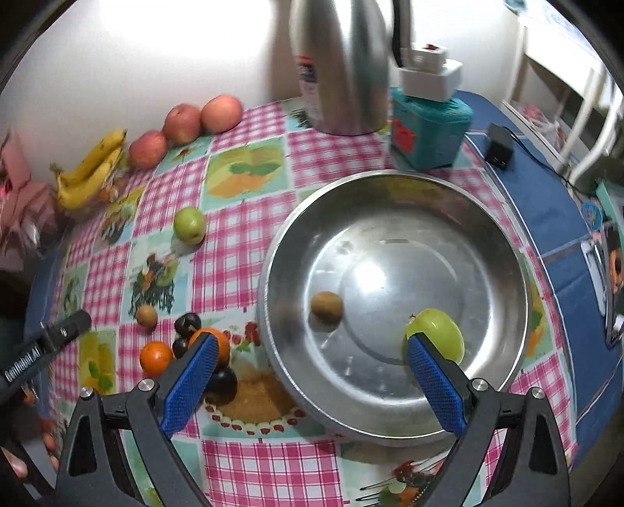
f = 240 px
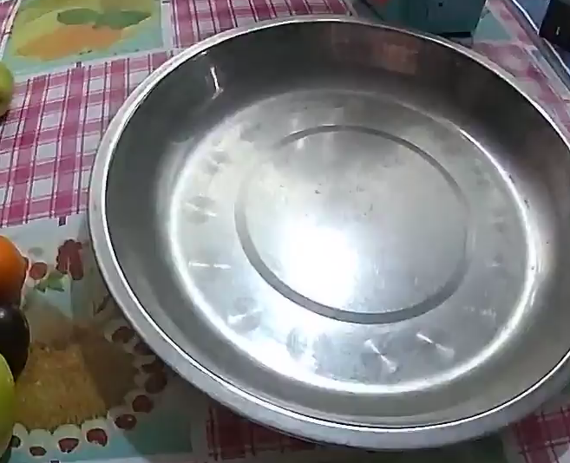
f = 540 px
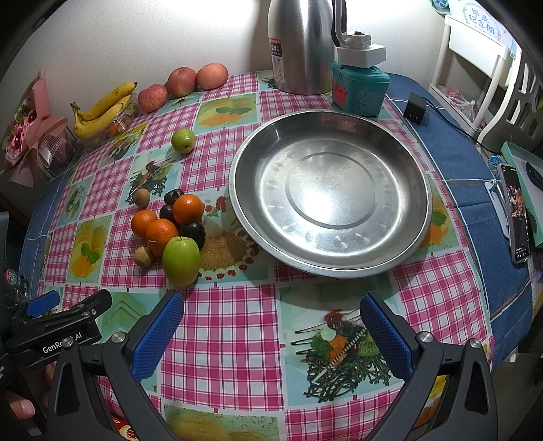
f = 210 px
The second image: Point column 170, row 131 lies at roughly 259 mm from the camera.
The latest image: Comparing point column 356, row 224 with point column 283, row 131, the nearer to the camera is point column 356, row 224.
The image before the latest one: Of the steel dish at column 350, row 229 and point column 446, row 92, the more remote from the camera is point column 446, row 92.
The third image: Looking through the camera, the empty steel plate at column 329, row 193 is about 234 mm away.
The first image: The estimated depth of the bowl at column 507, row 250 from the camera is 165 mm.
